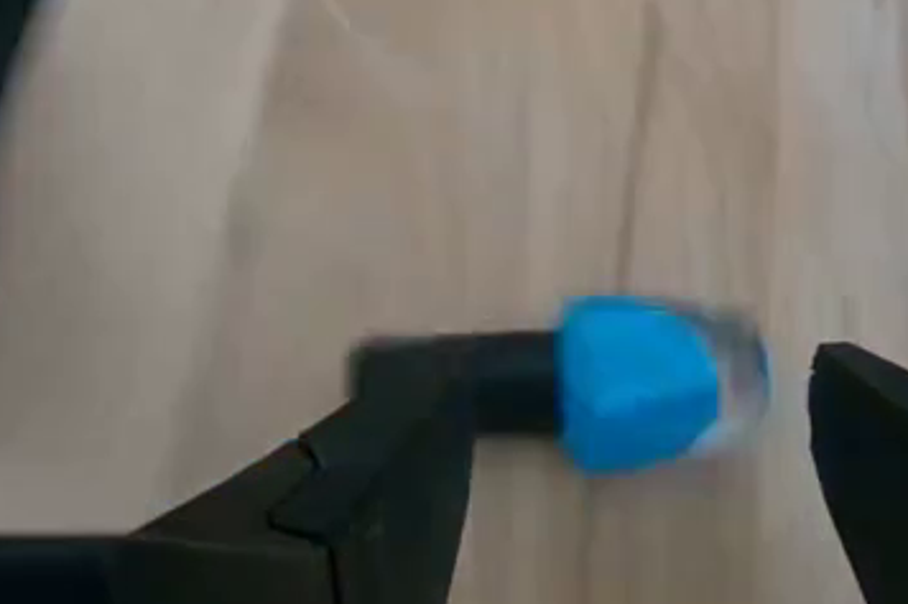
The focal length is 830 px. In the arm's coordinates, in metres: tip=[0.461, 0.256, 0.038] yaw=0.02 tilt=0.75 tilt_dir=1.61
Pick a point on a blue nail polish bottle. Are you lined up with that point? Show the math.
Blue nail polish bottle: at (636, 378)
Going straight down, the gripper lands at: (635, 377)
Offset right in the picture ~ 0.000 m
Offset up in the picture ~ -0.001 m
Picture right, in the arm's axes = (cos(yaw), sin(yaw)) = (cos(0.02), sin(0.02)) = (1.000, 0.020)
Picture up, in the arm's axes = (-sin(yaw), cos(yaw)) = (-0.020, 1.000)
Move = offset right * picture right + offset up * picture up = 0.000 * (1.000, 0.020) + (-0.001) * (-0.020, 1.000) = (0.000, -0.001) m
Target = tip + move = (0.461, 0.256) + (0.000, -0.001) = (0.461, 0.255) m
Length of the move = sqrt(0.000**2 + (-0.001)**2) = 0.001 m
Lined up (within 0.02 m)? 0.001 < 0.02, so yes
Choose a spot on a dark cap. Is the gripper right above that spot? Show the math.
Dark cap: at (516, 381)
Going straight down, the gripper lands at: (635, 377)
Offset right in the picture ~ -0.017 m
Offset up in the picture ~ -0.001 m
Picture right, in the arm's axes = (cos(yaw), sin(yaw)) = (cos(0.02), sin(0.02)) = (1.000, 0.020)
Picture up, in the arm's axes = (-sin(yaw), cos(yaw)) = (-0.020, 1.000)
Move = offset right * picture right + offset up * picture up = -0.017 * (1.000, 0.020) + (-0.001) * (-0.020, 1.000) = (-0.017, -0.001) m
Target = tip + move = (0.461, 0.256) + (-0.017, -0.001) = (0.444, 0.255) m
Length of the move = sqrt((-0.017)**2 + (-0.001)**2) = 0.017 m
Lined up (within 0.02 m)? 0.017 < 0.02, so yes
